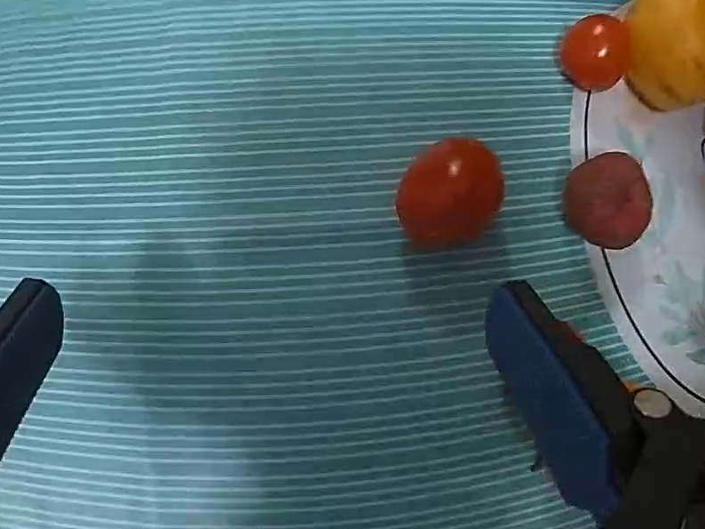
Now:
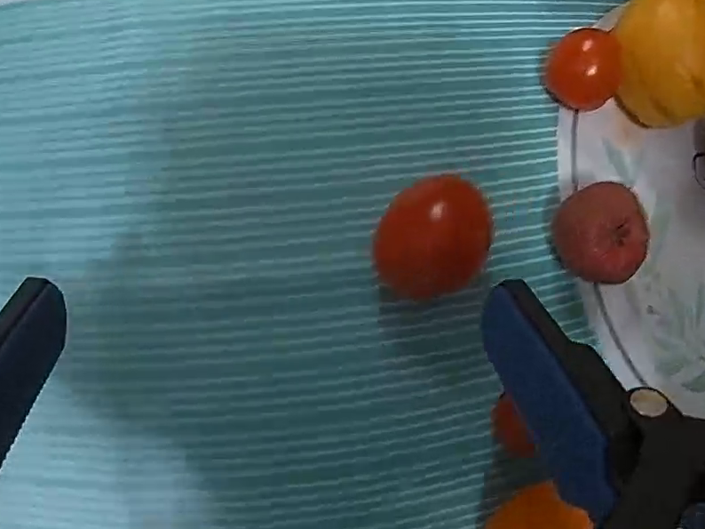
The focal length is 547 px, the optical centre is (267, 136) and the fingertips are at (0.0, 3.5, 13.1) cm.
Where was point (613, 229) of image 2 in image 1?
[619, 196]
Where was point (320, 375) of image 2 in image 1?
[339, 319]
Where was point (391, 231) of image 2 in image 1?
[412, 186]
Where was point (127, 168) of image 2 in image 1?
[172, 128]
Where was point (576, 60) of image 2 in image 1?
[588, 43]
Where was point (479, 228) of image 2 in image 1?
[492, 186]
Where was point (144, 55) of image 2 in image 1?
[191, 30]
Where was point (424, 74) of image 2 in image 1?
[448, 53]
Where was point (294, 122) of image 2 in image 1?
[328, 91]
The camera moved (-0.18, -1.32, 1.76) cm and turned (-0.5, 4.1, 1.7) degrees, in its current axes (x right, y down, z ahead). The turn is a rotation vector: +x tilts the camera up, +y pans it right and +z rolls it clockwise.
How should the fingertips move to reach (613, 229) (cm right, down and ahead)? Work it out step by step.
Match in image 1: (619, 196)
Lens distortion: too large to triangulate
Estimated depth ≈ 13.4 cm
Right of the camera ≈ 10.0 cm
Down from the camera ≈ 2.7 cm
Offset = (right, down, depth) − fingertips = (10.0, 2.7, 13.4) − (0.0, 3.5, 13.1) = (10.0, -0.8, 0.3) cm
Between the fingers? no
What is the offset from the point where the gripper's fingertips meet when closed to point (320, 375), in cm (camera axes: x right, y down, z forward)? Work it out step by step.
Match in image 1: (339, 319)
Lens distortion: too large to triangulate
Estimated depth ≈ 14.2 cm
Right of the camera ≈ 1.5 cm
Down from the camera ≈ 6.7 cm
Offset = (right, down, depth) − fingertips = (1.5, 6.7, 14.2) − (0.0, 3.5, 13.1) = (1.5, 3.2, 1.1) cm
Between the fingers? no
